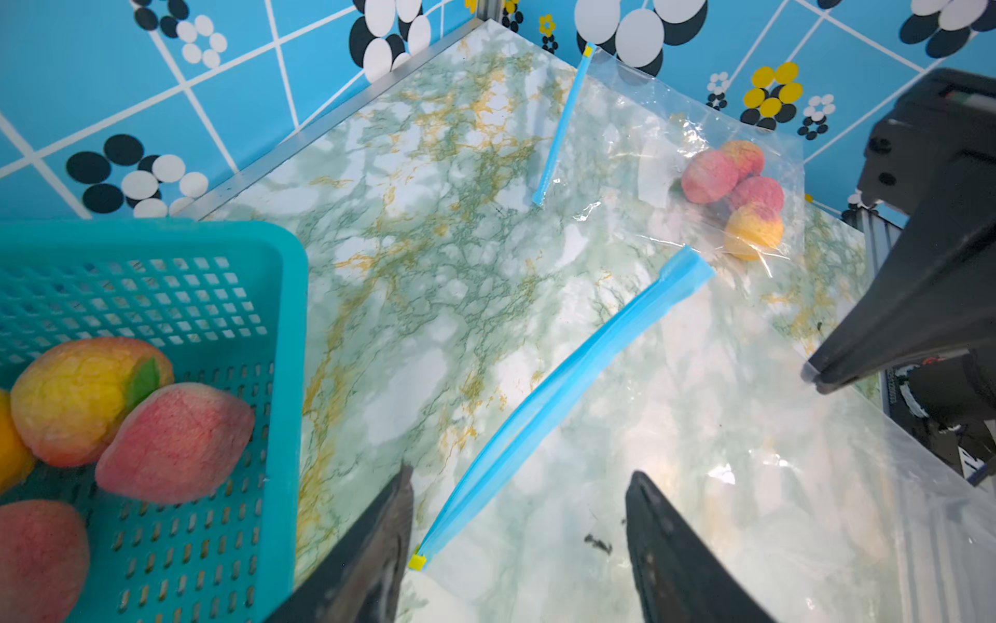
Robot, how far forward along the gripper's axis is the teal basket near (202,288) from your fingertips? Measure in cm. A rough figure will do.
15
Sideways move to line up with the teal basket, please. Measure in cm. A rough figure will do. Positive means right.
-22
